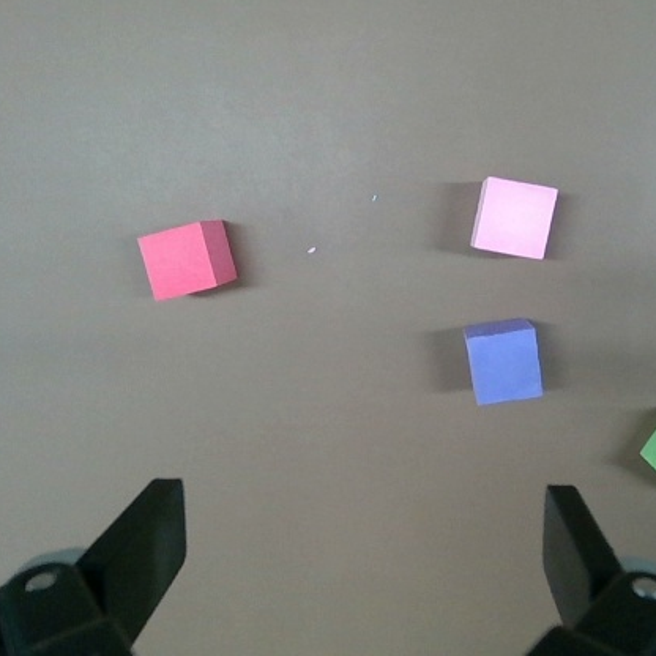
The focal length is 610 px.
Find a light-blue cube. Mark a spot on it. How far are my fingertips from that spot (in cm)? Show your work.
Where the fingertips would meet: at (365, 515), depth ≈ 16.4 cm
Light-blue cube: at (502, 347), depth ≈ 53.5 cm
Forward = object depth − fingertip depth = 53.5 − 16.4 = 37.1 cm
Right of the fingertips ≈ 9.6 cm
Down from the fingertips ≈ -0.7 cm
Straight-line distance = √(forward² + right² + down²) = √(37.1² + 9.6² + (-0.7)²) = 38.3 cm
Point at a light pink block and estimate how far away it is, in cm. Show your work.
Pixel: (516, 210)
Edges: (478, 211), (549, 225)
Apparent size = √((549 − 478)² + (225 − 211)²) = 72 px
Real size ≈ 6.2 cm
Depth = focal length × real size / apparent size = 610 × 6.2 / 72 = 52.5 cm
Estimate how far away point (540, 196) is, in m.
0.522
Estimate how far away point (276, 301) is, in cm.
60.3
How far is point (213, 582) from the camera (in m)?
0.639
